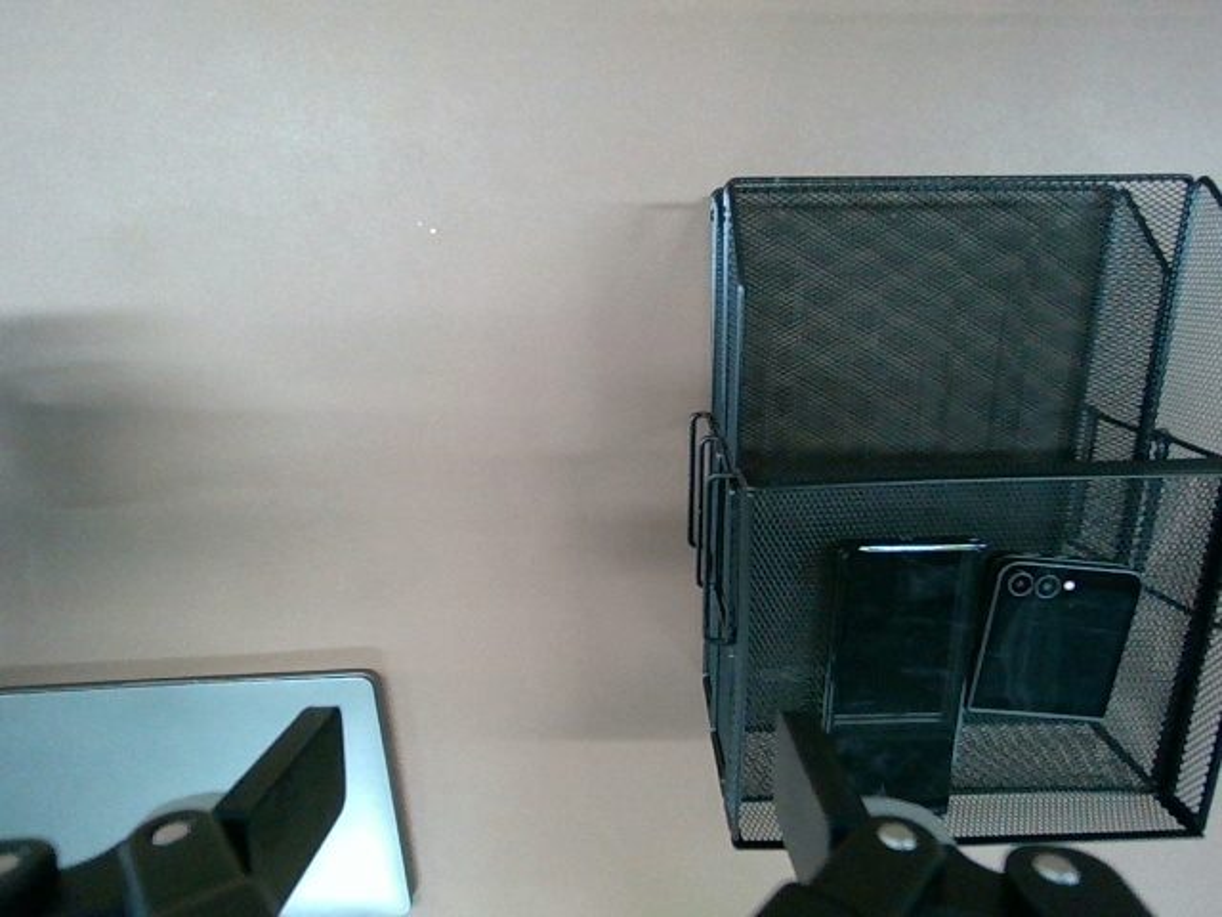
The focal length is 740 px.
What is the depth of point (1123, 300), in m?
0.43
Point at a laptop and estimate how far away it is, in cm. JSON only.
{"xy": [191, 772], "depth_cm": 53.7}
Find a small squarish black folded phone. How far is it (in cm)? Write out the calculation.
Position in the image: (1056, 642)
Edges: (986, 624), (1121, 657)
Apparent size = sqrt((1121 - 986)^2 + (657 - 624)^2) = 139 px
True size: about 7.1 cm
Depth = focal length * true size / apparent size = 740 * 7.1 / 139 = 37.8 cm
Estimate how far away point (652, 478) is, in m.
0.49
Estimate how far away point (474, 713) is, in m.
0.53
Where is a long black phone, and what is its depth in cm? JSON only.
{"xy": [904, 642], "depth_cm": 36.5}
